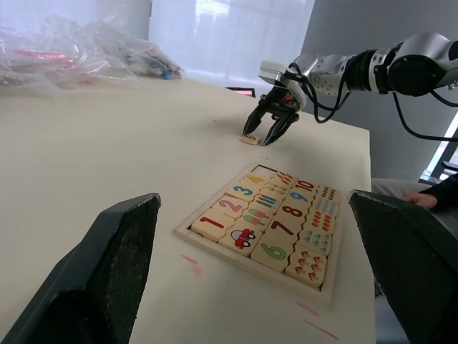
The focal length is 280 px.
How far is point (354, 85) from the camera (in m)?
0.463
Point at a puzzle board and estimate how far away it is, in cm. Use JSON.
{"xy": [273, 222], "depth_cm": 26.3}
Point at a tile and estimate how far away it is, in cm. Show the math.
Pixel: (212, 225)
Opposite edges: (199, 218), (225, 231)
Size in pixels = sqrt((225 - 199)^2 + (231 - 218)^2) = 29 px
Physical size: about 2.6 cm
Distance from the camera = focal length * physical size / size in pixels = 280 * 2.6 / 29 = 25.1 cm
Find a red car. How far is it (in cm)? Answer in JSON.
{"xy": [242, 236], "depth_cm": 23.6}
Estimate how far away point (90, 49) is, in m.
0.584
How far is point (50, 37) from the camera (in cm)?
52.6
